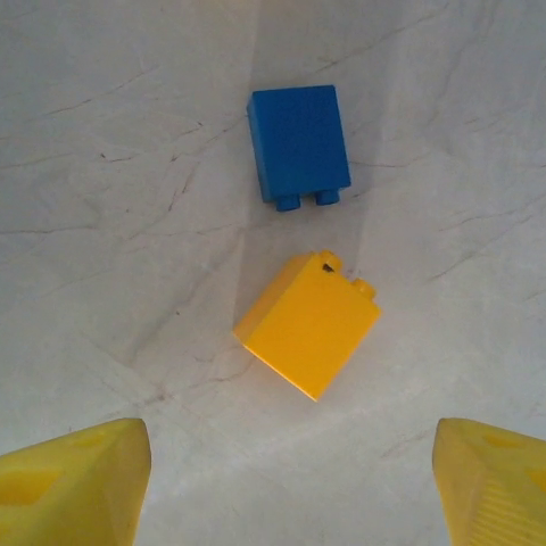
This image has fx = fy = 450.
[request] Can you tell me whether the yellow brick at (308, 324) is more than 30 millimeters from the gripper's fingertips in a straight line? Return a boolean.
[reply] true
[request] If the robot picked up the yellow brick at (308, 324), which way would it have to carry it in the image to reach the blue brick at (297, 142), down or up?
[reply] up
